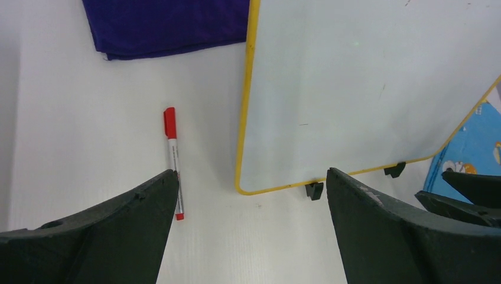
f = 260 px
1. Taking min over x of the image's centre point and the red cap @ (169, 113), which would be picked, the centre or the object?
the object
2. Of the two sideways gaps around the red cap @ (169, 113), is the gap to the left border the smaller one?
yes
